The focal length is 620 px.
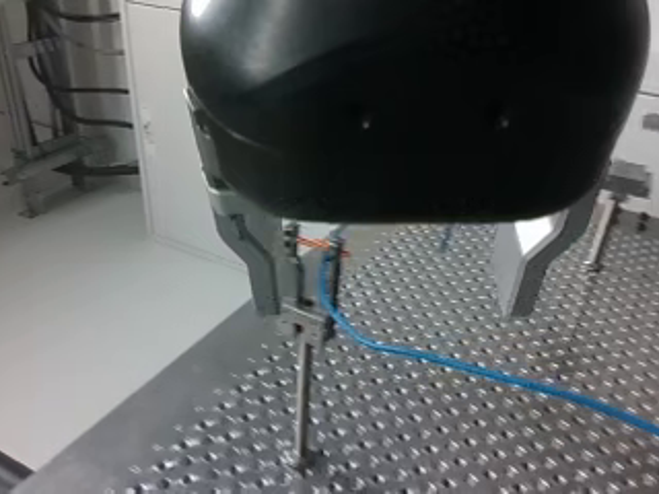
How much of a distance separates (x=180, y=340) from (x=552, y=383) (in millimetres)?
1209

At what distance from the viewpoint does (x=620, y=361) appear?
1.655 ft

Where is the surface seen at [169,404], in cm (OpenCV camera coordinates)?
(-11.2, 11.1, 44.2)

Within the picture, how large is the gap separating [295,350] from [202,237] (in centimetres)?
137.5

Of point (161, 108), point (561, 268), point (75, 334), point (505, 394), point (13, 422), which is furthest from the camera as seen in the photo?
point (161, 108)

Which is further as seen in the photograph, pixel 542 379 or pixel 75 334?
pixel 75 334

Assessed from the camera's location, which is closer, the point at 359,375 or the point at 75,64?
the point at 359,375

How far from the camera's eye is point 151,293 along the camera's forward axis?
5.632ft

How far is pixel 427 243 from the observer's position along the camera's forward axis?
0.652 metres

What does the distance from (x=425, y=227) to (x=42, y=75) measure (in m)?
1.705

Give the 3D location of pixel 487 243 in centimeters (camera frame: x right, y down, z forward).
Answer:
(16.6, -0.3, 65.7)

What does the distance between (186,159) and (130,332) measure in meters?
0.486

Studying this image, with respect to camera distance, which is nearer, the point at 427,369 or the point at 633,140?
the point at 427,369

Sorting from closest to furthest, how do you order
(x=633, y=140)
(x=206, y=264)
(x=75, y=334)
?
(x=633, y=140), (x=75, y=334), (x=206, y=264)

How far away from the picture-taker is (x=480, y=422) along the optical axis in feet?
1.445

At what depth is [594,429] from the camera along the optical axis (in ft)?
1.439

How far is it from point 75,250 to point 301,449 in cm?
166.4

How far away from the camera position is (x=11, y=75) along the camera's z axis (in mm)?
1857

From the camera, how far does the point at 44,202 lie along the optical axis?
81.97 inches

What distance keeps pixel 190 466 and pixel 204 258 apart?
4.930ft

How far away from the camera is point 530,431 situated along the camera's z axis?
17.15 inches

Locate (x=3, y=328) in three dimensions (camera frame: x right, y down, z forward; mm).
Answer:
(-809, 202, 1574)

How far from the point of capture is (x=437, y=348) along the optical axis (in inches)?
19.91
